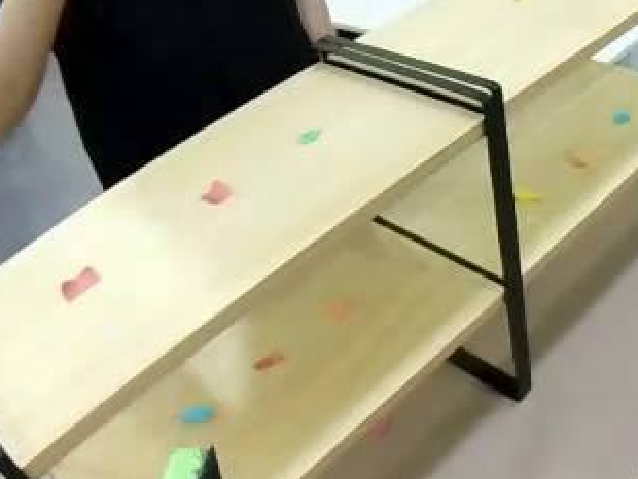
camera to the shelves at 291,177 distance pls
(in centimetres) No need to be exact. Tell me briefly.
Its depth is about 52 centimeters.
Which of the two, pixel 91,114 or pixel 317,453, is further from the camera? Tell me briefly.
The farther one is pixel 91,114.
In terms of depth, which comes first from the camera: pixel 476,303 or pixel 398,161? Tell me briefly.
The closer one is pixel 398,161.
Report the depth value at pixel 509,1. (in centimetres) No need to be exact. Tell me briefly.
68 centimeters from the camera.
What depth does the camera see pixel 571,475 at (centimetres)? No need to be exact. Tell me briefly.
65 centimeters or so.
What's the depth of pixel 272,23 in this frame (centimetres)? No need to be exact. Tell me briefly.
108 centimeters, roughly.
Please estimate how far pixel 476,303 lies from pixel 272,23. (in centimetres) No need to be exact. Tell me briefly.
62 centimeters
